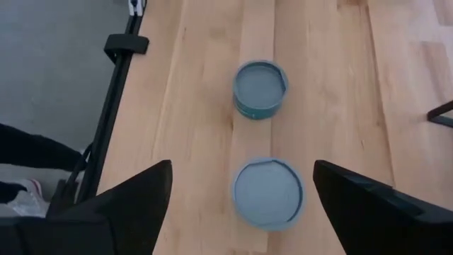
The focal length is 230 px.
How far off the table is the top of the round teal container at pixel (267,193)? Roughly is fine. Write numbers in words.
Fifty-four millimetres

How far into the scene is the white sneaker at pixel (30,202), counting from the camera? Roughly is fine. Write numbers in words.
Nine hundred sixty-two millimetres

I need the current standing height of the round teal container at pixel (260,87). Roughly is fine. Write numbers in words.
Thirty-one millimetres

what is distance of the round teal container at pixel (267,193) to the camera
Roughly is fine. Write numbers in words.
Two hundred seven millimetres

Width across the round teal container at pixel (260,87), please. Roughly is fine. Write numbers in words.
Sixty-two millimetres

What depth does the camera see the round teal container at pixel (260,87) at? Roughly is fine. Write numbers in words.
Two hundred sixty-eight millimetres

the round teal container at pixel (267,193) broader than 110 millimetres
No

